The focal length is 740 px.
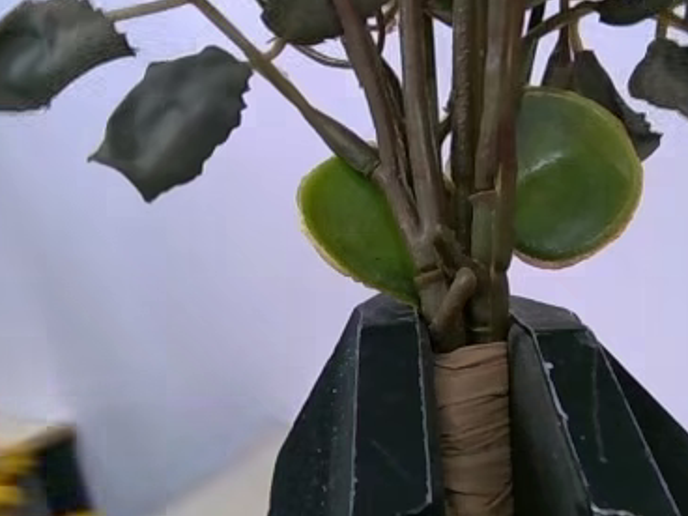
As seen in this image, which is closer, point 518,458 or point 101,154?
point 518,458

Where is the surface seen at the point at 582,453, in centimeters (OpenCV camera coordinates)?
(2.1, 1.7, 6.4)

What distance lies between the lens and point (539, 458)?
0.071 meters

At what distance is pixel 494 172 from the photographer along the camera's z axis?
0.087 metres

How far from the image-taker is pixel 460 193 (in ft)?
0.294

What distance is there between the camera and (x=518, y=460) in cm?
7.9

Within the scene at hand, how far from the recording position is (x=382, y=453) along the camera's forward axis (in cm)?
6.4

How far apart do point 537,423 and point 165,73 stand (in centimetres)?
7.2

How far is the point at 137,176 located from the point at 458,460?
60 millimetres

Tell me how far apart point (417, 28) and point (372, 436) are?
0.051 metres

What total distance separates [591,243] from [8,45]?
0.285ft

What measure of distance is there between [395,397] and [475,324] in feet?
0.070

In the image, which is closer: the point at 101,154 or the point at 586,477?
the point at 586,477

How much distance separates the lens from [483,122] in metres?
0.088

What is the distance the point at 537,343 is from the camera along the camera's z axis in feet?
0.256

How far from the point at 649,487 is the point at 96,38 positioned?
0.095 m

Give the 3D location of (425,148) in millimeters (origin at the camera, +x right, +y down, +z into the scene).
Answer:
(10, -13, 90)

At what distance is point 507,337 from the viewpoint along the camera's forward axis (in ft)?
0.285

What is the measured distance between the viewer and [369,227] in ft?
0.317

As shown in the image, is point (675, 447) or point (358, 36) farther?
point (358, 36)

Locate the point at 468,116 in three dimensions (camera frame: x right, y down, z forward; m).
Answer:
(0.015, -0.017, 0.088)
